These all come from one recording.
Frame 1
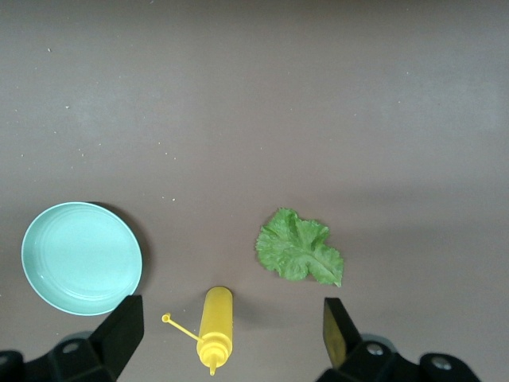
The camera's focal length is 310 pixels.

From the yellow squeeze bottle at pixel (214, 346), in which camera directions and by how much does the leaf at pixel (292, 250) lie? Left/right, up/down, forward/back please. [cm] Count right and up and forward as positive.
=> 11, 10, 12
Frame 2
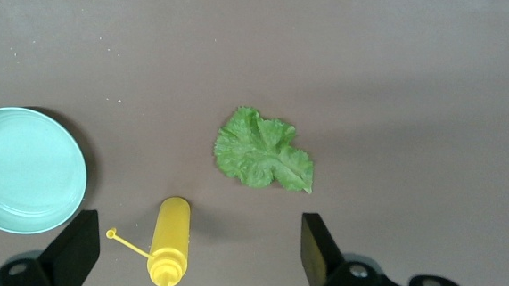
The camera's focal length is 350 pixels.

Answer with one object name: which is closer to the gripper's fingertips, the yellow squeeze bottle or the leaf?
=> yellow squeeze bottle
